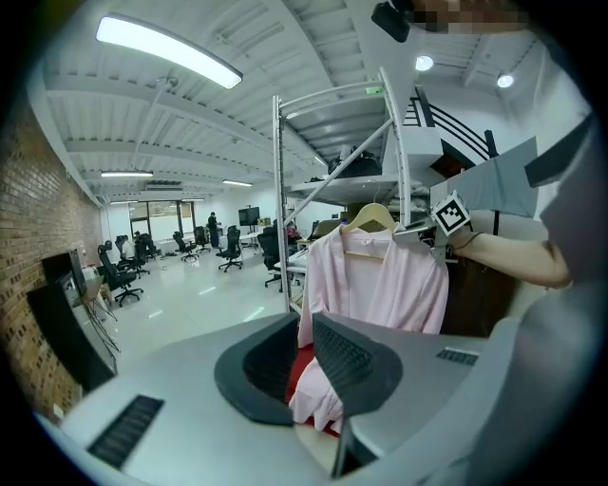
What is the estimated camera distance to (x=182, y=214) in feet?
16.432

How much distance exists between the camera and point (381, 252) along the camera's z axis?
38.9cm

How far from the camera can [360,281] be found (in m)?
0.429

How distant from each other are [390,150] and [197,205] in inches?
291.80

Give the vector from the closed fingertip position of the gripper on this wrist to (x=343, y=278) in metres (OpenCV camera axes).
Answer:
(0.118, 0.062, 0.332)

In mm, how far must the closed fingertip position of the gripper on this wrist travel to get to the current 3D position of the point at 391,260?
353

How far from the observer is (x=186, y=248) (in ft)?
14.959

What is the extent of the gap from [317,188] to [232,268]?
4.284m

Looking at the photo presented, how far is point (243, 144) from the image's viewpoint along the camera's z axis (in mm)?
2861

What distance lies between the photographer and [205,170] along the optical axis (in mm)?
3834

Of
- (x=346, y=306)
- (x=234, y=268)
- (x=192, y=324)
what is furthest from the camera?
(x=234, y=268)

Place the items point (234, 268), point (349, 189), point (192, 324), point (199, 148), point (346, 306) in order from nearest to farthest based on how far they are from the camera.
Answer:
point (346, 306)
point (349, 189)
point (192, 324)
point (199, 148)
point (234, 268)

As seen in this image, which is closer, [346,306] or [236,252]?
[346,306]

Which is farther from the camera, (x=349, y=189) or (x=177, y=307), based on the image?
(x=177, y=307)

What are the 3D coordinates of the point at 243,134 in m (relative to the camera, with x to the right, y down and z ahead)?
(-1.177, -2.119, 2.255)

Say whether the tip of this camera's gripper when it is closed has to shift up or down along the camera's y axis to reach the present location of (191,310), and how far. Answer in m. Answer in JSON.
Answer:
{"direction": "down", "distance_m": 1.168}

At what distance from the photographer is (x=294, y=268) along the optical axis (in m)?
0.807

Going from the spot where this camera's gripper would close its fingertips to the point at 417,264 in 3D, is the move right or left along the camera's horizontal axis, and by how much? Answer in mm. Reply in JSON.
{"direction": "right", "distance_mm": 301}

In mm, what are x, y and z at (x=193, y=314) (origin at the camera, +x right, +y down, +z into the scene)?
(-1907, 1240, 1934)

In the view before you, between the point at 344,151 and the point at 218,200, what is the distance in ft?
20.354

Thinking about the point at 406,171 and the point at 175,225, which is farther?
the point at 175,225

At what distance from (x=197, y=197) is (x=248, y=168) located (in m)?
2.944

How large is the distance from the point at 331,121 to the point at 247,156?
3.588m

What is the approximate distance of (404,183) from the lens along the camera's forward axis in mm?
532

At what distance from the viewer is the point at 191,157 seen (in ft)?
8.631

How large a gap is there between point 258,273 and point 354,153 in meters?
3.740

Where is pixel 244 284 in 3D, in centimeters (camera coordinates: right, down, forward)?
(-140.5, 98.1, 315.0)
